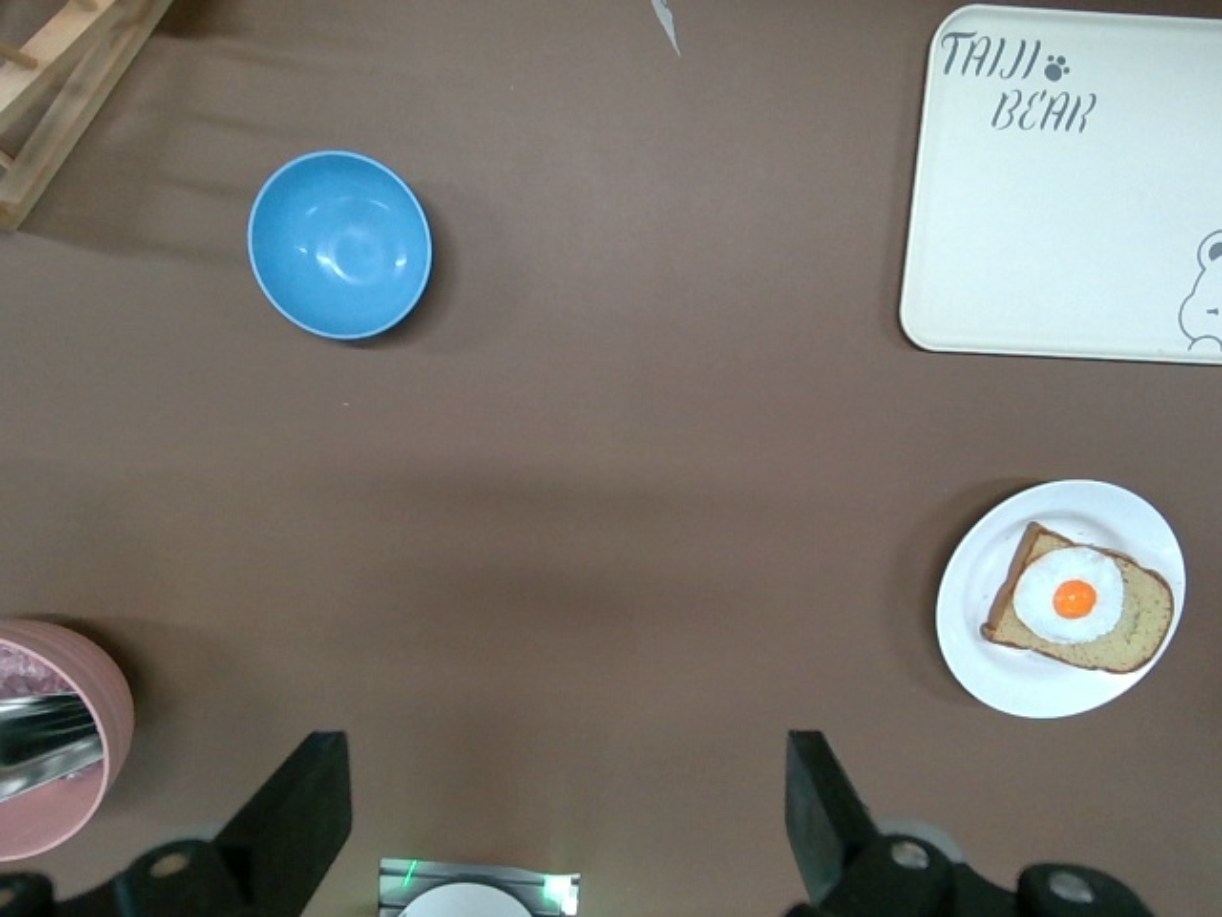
For the blue bowl at (337, 234) and the white plate at (1020, 682), whose distance to the camera is larger? Answer: the white plate
the blue bowl at (337, 234) how wide
[mm] Answer: 133 mm
what depth is the tray at (1066, 224) at
[mm] Answer: 607 mm
